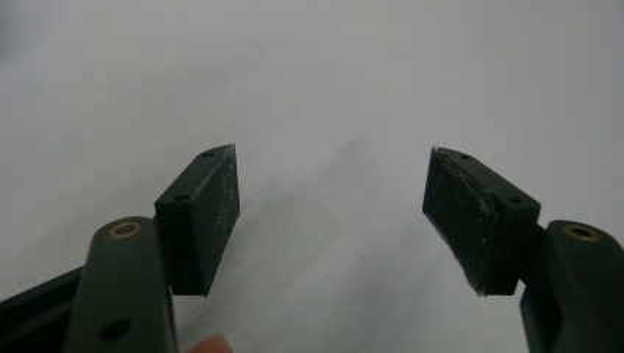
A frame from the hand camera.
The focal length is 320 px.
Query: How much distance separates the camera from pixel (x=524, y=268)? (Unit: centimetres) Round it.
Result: Close to 7cm.
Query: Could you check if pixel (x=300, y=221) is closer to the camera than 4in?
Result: no
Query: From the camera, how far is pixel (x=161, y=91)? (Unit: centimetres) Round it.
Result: 14cm, roughly.
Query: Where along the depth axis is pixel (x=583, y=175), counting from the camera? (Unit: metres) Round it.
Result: Pixel (x=583, y=175) sits about 0.17m away.
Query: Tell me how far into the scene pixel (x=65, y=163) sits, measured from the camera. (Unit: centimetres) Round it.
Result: I'd estimate 12cm.
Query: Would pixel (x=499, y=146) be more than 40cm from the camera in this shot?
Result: no
